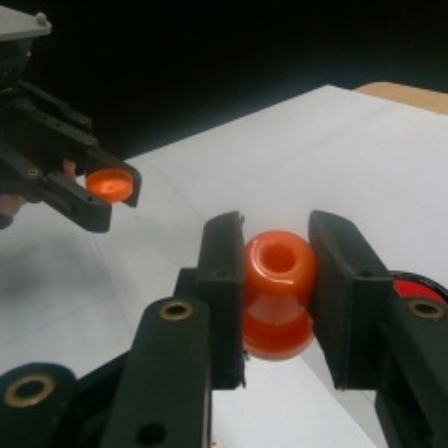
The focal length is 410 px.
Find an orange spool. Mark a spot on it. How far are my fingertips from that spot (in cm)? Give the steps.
Where the fingertips would meet: at (271, 254), depth ≈ 11.2 cm
Orange spool: at (280, 256), depth ≈ 9.7 cm
Forward = object depth − fingertip depth = 9.7 − 11.2 = -1.5 cm
Right of the fingertips ≈ 0.1 cm
Down from the fingertips ≈ -0.1 cm
Straight-line distance = √(forward² + right² + down²) = √((-1.5)² + 0.1² + (-0.1)²) = 1.5 cm
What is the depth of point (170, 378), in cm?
5.5
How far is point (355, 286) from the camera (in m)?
0.07
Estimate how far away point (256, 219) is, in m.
0.35
